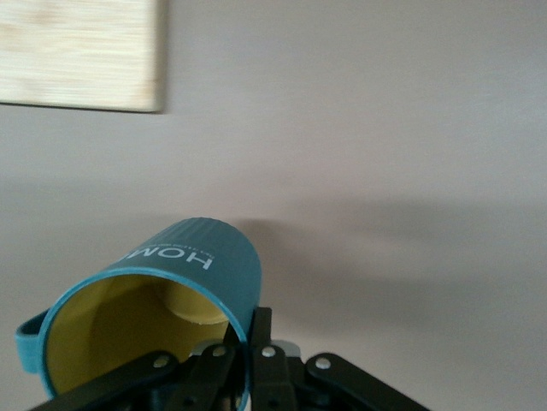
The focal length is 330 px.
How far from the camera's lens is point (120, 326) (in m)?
0.167

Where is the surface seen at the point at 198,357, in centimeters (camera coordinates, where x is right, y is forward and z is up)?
(-2.7, 11.6, -5.3)

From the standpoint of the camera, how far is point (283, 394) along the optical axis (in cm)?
8.9

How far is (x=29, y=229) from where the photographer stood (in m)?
0.291

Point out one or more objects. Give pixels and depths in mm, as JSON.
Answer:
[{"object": "cup", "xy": [184, 265], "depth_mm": 123}]

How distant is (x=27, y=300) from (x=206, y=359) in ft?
0.923

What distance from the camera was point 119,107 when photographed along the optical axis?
259 millimetres

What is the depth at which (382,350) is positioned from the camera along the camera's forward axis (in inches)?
11.28

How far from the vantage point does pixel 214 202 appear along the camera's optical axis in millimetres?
275

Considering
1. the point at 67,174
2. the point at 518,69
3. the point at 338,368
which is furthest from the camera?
the point at 67,174

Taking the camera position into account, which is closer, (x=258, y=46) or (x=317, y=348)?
(x=258, y=46)

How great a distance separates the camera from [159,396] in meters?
0.105

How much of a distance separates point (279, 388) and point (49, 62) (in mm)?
290

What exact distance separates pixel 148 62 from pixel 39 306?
0.790 ft

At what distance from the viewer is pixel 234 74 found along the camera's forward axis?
257 mm

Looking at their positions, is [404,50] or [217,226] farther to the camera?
[404,50]

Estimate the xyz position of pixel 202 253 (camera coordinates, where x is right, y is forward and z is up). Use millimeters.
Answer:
(-30, 137, -19)

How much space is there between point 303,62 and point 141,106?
0.131 metres
